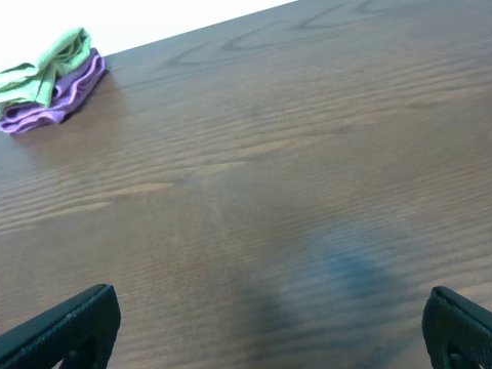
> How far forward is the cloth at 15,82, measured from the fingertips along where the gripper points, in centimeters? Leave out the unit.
32
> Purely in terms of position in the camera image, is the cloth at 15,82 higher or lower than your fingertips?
higher
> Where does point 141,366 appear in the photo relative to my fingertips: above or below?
below
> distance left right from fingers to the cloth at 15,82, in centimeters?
left 29
